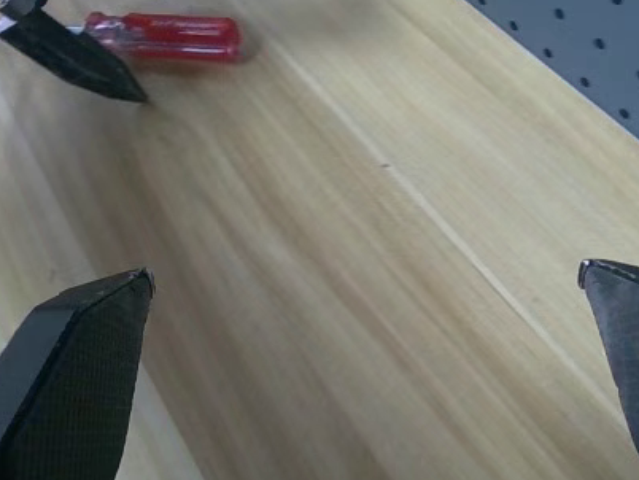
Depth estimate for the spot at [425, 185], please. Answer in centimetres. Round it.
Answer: approx. 28 centimetres
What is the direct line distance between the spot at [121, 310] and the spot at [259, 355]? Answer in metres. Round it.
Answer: approx. 0.16 metres
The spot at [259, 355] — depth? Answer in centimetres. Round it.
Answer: approx. 25 centimetres
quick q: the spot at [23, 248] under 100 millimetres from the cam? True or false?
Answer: false
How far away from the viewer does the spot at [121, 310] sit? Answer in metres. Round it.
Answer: approx. 0.09 metres
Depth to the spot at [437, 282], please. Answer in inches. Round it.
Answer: approx. 10 inches
